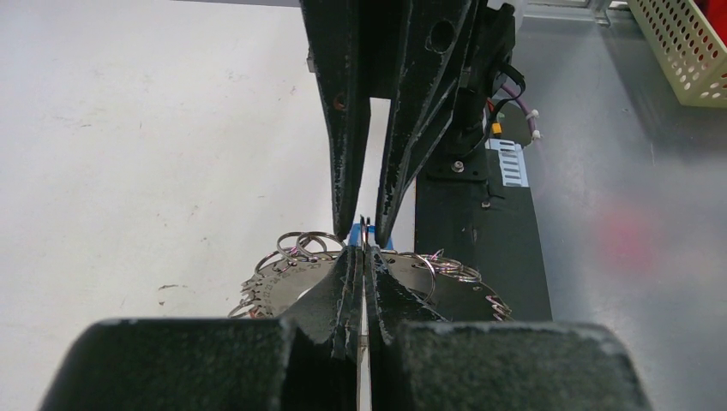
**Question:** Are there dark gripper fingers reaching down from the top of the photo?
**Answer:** Yes, dark gripper fingers reach down from the top.

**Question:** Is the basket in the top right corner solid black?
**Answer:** No, the basket in the top right corner is a pale yellow or cream colour.

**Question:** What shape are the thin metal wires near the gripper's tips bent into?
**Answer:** They are bent into rounded loops.

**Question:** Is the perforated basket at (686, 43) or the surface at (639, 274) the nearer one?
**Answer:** It looks like the surface at (639, 274) is nearer.

